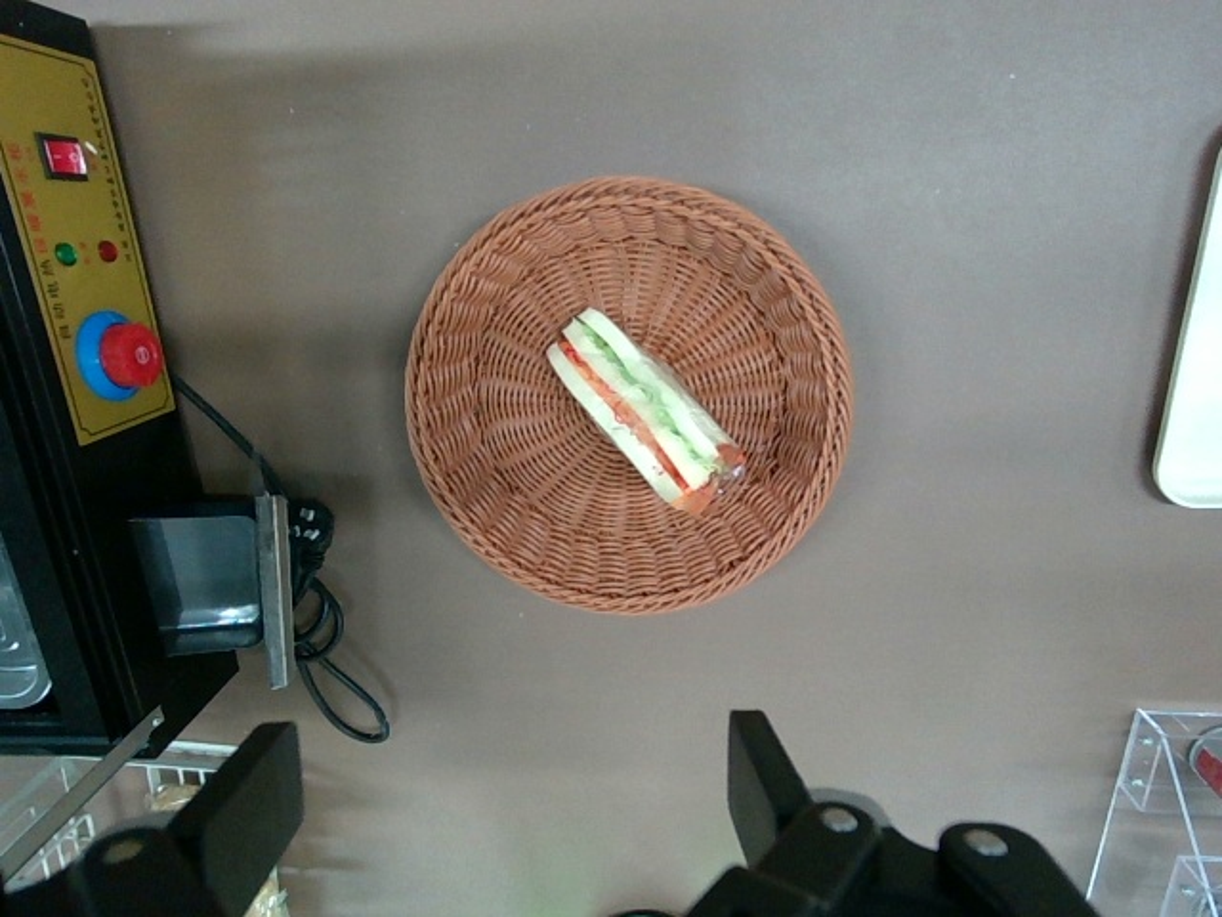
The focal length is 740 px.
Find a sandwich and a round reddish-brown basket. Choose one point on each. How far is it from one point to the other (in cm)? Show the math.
Sandwich: at (646, 409), depth ≈ 44.4 cm
Round reddish-brown basket: at (497, 478), depth ≈ 54.5 cm
Difference across the image ≈ 11.4 cm
Depth difference = 54.5 − 44.4 = 10.1 cm
Straight-line distance = √(difference across the image² + depth difference²) = √(11.4² + 10.1²) = 15.2 cm
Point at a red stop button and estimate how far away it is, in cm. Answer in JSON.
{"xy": [132, 356], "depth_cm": 49.8}
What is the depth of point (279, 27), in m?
0.475
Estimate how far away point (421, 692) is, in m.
0.632
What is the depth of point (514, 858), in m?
0.686
